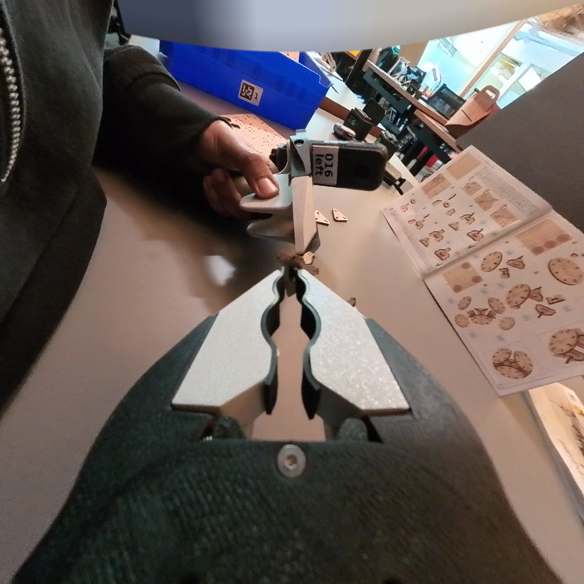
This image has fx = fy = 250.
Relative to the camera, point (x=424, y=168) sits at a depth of 3.18 metres.
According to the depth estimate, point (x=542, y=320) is 0.29 metres from the camera.
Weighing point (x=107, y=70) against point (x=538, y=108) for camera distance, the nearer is point (x=107, y=70).
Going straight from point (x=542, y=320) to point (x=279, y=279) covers 0.35 metres.
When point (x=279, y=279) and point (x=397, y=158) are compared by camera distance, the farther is point (x=397, y=158).
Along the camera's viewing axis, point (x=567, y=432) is 0.31 metres out.
